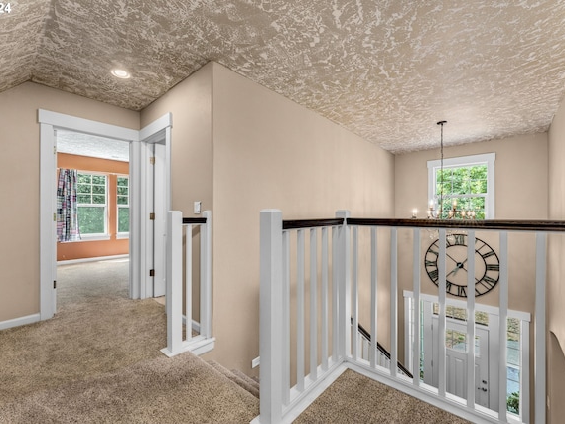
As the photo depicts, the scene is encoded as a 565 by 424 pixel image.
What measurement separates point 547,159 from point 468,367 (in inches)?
180

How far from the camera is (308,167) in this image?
3.36 m

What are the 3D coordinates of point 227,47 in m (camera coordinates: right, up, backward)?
(-0.43, 1.29, -2.12)

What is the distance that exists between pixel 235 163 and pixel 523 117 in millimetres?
3864

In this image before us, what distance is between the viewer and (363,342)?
3624 mm

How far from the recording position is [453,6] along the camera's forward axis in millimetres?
1696

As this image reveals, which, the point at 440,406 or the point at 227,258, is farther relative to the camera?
the point at 227,258

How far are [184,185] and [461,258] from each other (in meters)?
4.93

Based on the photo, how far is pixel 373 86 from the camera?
9.20 ft

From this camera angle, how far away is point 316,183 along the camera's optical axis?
3.50m

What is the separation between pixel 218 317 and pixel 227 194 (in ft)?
3.45

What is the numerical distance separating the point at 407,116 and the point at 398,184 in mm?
2454

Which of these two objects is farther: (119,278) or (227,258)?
(119,278)

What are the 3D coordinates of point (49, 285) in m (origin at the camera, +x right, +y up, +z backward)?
(-2.30, -0.72, -2.69)

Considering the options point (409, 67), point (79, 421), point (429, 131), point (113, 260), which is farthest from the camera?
point (113, 260)

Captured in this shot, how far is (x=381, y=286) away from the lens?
5174 mm

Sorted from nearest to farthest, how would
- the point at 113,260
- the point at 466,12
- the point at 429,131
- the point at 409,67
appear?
1. the point at 466,12
2. the point at 409,67
3. the point at 429,131
4. the point at 113,260

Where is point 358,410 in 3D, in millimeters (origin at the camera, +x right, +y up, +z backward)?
(405, -1050, -1435)

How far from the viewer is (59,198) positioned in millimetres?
5815

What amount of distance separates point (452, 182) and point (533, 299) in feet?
7.48

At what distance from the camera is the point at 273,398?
132 centimetres

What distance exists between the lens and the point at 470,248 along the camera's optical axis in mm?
1414
